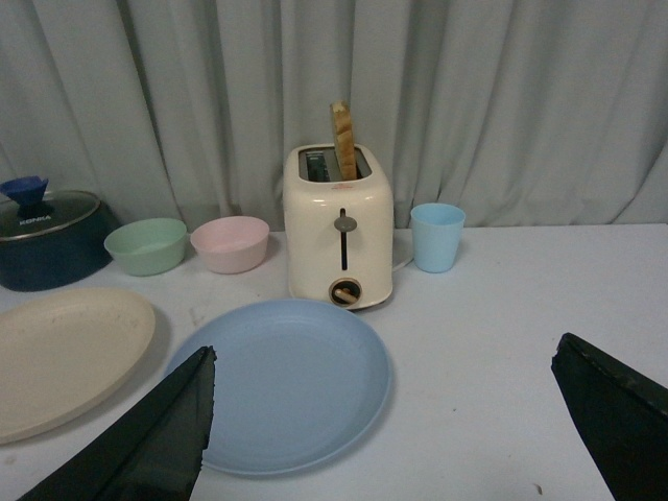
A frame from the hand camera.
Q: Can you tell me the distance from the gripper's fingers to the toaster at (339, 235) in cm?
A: Approx. 37.1 cm
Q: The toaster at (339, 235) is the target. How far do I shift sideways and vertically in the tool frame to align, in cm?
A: Left by 0.3 cm / down by 14.5 cm
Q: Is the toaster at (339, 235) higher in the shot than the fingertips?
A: Yes
